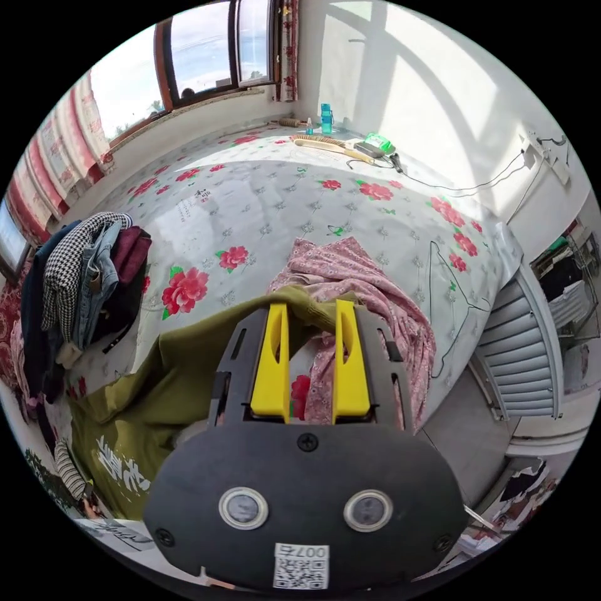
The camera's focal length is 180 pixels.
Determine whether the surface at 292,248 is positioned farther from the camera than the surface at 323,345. yep
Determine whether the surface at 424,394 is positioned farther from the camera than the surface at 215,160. nope
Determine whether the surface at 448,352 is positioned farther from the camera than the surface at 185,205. nope
